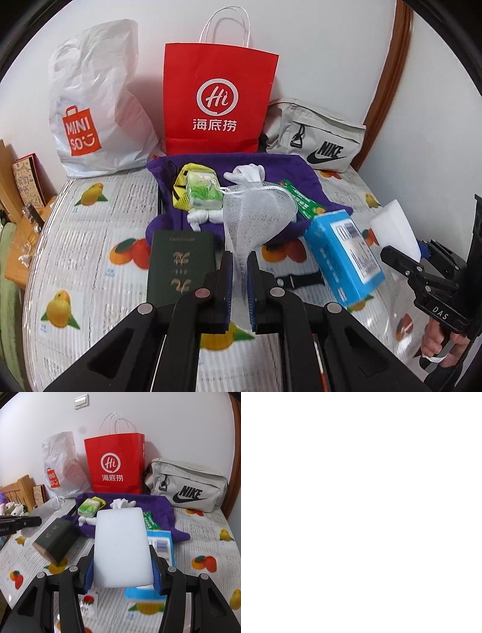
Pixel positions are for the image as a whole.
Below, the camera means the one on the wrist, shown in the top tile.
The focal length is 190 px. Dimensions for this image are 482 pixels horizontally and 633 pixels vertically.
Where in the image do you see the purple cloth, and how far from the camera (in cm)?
[271,168], 44.0 cm

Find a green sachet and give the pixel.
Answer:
(301, 201)

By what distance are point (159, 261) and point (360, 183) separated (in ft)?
2.061

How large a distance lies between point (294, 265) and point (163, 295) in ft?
0.685

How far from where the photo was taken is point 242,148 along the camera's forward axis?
0.433 metres

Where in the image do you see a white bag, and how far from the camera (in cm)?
(99, 99), 20.2 cm

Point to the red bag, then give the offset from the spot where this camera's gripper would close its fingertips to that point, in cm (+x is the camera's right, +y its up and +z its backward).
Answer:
(217, 99), offset (-4.2, 26.1, -20.2)

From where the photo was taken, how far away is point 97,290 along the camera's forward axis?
19.1 centimetres

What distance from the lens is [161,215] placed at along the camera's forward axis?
0.871ft

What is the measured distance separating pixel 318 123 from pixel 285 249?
337 millimetres

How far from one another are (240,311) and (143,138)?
374 mm

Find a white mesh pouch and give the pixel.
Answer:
(259, 211)

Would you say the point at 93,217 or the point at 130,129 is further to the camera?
the point at 130,129

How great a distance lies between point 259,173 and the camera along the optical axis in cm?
35.6

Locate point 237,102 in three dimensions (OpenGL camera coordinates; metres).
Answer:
(-0.001, 0.224, -0.345)

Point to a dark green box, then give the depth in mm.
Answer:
(178, 265), 190 mm

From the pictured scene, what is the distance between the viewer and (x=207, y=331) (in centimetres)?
6.2

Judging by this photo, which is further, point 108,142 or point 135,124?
point 135,124

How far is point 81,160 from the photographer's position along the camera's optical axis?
27.1 cm

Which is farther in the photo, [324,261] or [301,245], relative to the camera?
[301,245]

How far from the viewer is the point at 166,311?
0.065 meters

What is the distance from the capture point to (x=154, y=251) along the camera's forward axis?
0.197 metres

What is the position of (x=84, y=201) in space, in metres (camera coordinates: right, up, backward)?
(-0.315, 0.015, -0.282)
